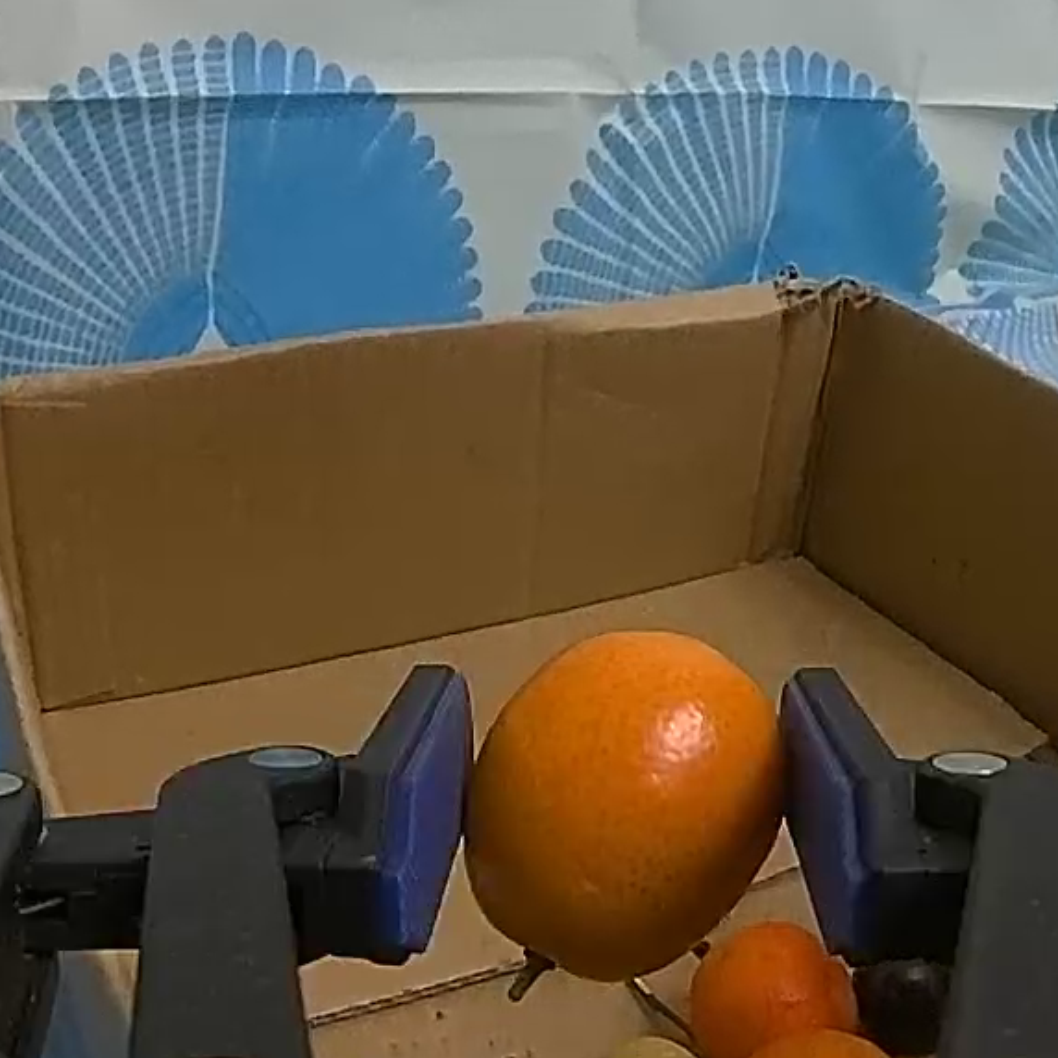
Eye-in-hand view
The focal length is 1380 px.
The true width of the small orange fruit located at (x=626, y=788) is 3.2 cm.
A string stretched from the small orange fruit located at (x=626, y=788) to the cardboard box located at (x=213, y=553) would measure 27.1 cm.
